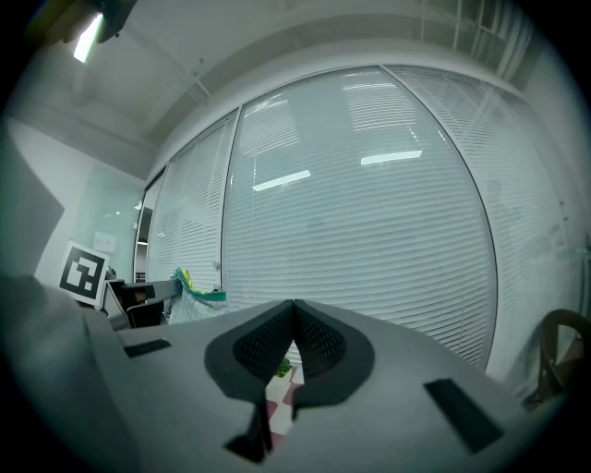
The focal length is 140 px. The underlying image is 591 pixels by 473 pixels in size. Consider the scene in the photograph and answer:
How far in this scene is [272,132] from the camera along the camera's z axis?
2.146ft

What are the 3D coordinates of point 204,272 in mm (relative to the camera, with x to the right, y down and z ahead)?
(-470, 198, 624)

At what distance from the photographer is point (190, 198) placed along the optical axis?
813 millimetres

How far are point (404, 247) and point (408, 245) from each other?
0.045ft

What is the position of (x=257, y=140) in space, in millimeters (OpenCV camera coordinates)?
(-221, -523, 682)

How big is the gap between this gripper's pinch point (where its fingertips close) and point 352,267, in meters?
0.360

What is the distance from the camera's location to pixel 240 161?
2.259ft

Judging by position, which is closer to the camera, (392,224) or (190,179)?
(392,224)

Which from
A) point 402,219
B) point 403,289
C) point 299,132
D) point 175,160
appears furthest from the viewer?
point 175,160

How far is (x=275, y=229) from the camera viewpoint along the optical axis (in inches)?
20.90

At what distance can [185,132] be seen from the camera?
3.910 feet

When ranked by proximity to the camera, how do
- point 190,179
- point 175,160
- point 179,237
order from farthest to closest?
1. point 175,160
2. point 190,179
3. point 179,237

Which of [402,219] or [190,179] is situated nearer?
[402,219]

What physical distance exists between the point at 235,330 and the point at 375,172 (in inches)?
21.99

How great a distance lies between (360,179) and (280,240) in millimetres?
366

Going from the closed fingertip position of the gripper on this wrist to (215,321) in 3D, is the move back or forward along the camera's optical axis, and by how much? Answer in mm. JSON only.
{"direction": "back", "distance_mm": 42}

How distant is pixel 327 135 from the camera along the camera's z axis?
0.534 meters

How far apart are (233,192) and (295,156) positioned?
1.163 ft

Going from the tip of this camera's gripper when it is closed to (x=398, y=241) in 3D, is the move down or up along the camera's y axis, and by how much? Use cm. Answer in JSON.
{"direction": "up", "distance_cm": 3.0}

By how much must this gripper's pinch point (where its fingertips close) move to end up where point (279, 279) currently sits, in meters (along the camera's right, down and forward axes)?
(-0.056, 0.111, 0.382)

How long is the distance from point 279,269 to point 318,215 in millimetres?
237

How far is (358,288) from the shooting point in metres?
0.394

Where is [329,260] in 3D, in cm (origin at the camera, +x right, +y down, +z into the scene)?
(10.6, 8.7, 44.2)

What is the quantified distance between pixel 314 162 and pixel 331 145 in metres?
0.106

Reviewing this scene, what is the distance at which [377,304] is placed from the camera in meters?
0.365

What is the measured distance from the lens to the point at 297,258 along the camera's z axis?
1.578 ft

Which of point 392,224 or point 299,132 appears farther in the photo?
point 299,132
